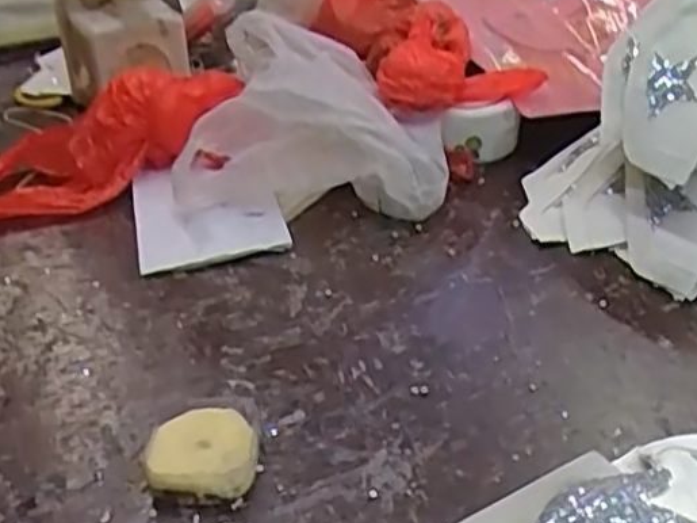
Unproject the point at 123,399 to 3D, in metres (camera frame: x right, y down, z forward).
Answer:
(-0.151, 0.092, 0.560)

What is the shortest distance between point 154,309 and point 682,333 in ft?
1.283

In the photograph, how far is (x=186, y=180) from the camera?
745 mm

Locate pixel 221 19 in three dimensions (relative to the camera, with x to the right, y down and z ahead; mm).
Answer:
(-157, -298, 1030)

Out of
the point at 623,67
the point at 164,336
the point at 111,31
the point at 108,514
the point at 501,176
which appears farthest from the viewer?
the point at 111,31

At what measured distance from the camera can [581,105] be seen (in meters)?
0.816

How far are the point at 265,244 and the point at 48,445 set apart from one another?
24.8cm

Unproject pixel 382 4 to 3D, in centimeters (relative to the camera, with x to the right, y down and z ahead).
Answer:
(3.6, -27.6, 90.3)

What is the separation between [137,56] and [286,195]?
0.907ft

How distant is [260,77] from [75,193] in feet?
0.740

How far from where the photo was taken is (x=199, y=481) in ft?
1.562

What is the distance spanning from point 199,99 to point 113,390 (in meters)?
0.366

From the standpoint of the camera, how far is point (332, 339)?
0.610 metres

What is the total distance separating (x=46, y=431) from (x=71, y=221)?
277 mm

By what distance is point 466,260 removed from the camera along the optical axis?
688mm

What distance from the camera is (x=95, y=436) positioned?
20.92 inches

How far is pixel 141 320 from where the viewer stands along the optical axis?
63.4 centimetres

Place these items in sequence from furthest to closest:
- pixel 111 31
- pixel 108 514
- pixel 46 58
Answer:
pixel 46 58 → pixel 111 31 → pixel 108 514

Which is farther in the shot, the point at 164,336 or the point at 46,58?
the point at 46,58

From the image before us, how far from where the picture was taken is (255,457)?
0.500 metres

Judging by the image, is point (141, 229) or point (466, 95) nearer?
point (141, 229)

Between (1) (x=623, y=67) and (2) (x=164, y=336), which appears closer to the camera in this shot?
(2) (x=164, y=336)

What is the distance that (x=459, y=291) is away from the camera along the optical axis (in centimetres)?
64.7
